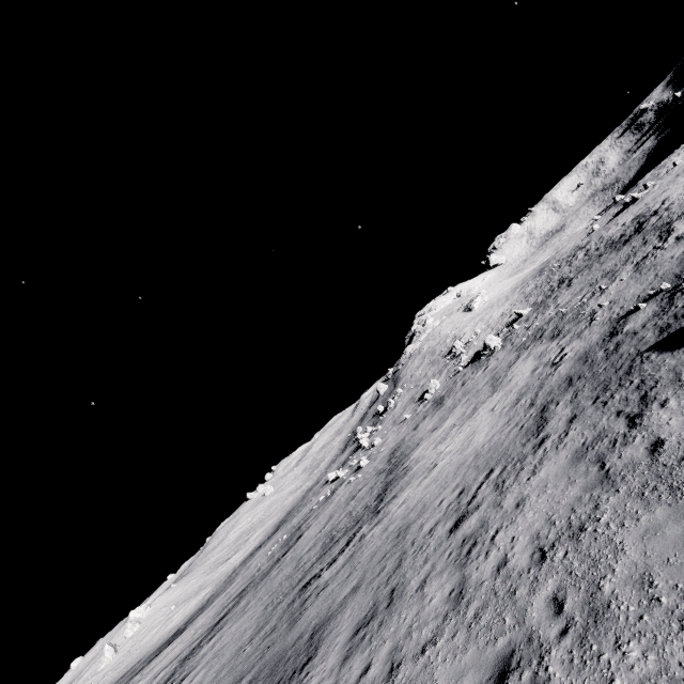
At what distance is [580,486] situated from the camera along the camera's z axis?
780 centimetres

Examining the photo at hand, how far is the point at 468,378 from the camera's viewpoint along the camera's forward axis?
1325 inches

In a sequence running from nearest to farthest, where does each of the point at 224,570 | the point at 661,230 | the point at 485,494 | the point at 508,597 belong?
the point at 508,597
the point at 485,494
the point at 661,230
the point at 224,570

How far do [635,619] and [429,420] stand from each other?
89.2ft

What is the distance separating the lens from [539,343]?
23172 mm

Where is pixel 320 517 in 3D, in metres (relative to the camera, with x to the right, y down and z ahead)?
(-2.03, 16.27, 31.64)

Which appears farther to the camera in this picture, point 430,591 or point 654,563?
point 430,591

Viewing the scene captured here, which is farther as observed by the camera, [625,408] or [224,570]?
[224,570]

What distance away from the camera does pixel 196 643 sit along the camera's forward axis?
25312 mm

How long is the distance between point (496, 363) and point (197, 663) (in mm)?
29017

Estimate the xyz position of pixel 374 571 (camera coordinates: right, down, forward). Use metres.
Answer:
(1.19, 8.35, 12.45)

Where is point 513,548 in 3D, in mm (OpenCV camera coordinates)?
(3875, 4672, 7727)

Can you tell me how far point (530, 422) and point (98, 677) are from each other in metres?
76.6

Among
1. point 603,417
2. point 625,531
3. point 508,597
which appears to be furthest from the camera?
point 603,417

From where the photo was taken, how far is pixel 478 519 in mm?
10008

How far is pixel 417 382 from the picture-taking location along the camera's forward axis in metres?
62.4

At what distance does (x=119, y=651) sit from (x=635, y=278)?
282 feet

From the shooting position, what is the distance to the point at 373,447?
149 feet

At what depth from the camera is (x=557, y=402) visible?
1336 cm

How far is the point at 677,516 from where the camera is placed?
5.42 m

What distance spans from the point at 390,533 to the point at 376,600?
4.09 metres

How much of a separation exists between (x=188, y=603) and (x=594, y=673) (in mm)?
72952

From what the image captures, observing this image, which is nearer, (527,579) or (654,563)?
(654,563)
